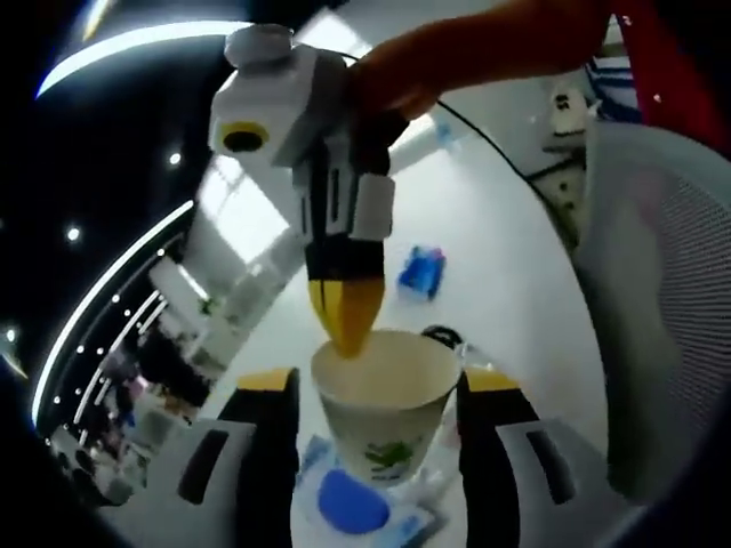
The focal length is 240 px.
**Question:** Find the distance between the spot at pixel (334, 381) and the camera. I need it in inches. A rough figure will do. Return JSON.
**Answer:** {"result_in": 4}

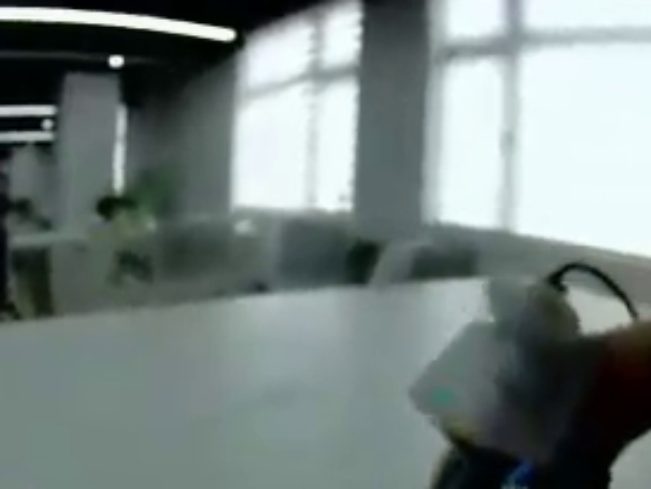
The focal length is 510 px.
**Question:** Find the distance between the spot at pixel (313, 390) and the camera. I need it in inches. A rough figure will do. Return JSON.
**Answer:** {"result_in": 27}

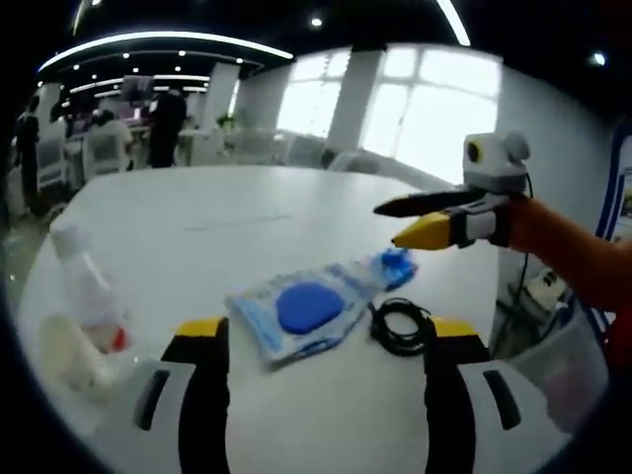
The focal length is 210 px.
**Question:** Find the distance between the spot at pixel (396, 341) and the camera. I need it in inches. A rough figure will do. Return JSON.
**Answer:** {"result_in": 10}

